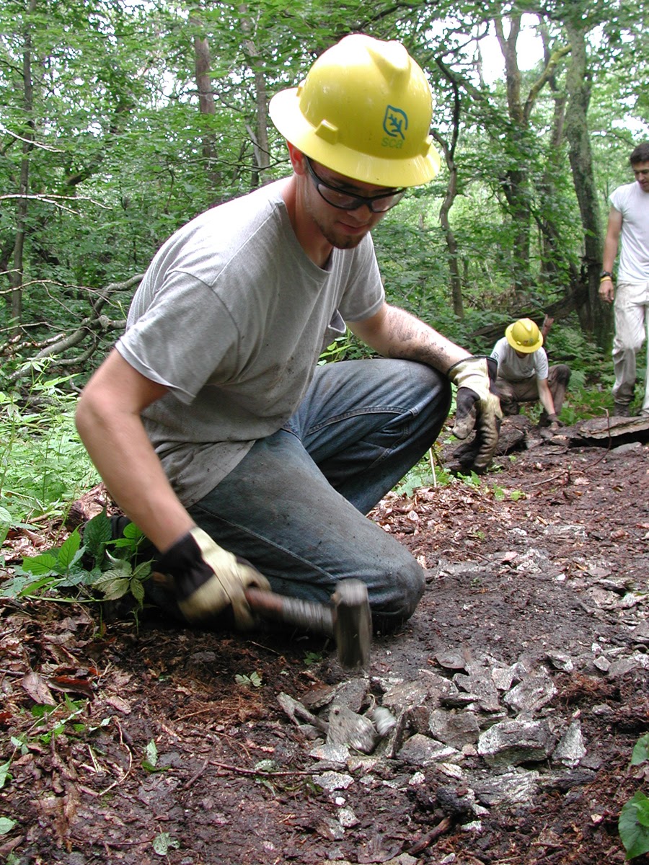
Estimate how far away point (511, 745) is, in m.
1.674
